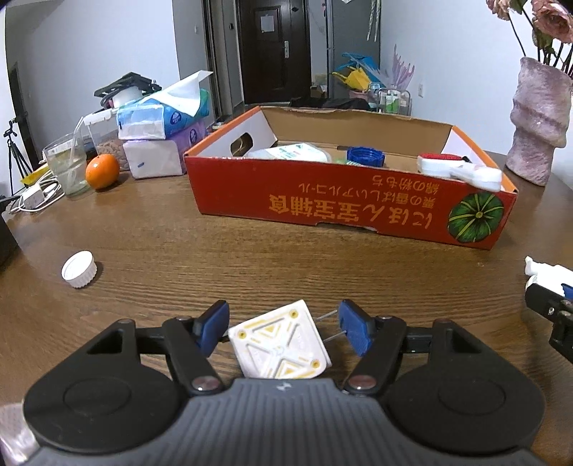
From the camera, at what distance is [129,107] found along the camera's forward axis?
31.2 centimetres

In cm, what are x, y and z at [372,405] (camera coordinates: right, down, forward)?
(2.0, 3.8, 5.0)

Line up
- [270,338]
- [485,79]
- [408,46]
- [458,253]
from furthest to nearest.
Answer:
[408,46]
[485,79]
[458,253]
[270,338]

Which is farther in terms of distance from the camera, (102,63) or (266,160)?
(102,63)

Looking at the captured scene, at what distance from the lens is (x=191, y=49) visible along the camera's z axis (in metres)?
2.205

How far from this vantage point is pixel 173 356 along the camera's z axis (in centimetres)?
7.1

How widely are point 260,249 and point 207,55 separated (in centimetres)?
348.5

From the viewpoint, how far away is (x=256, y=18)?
3234mm

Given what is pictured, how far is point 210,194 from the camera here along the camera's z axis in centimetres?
26.5

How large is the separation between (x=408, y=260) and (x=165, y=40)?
2.785 m

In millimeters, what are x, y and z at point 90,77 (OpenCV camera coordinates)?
(-2152, -1791, 1952)

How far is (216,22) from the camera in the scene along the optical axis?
279.1 cm

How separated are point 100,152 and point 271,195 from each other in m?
0.394

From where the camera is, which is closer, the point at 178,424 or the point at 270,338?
the point at 178,424

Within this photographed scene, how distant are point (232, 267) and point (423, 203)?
173 millimetres

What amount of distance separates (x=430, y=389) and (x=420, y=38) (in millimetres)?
1977

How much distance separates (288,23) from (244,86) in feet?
4.504

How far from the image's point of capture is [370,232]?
249mm

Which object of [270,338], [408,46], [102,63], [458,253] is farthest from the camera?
[102,63]

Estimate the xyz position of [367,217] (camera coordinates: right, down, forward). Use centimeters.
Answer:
(7.5, -2.0, 23.5)

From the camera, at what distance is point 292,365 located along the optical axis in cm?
11.6

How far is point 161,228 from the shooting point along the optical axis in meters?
0.274
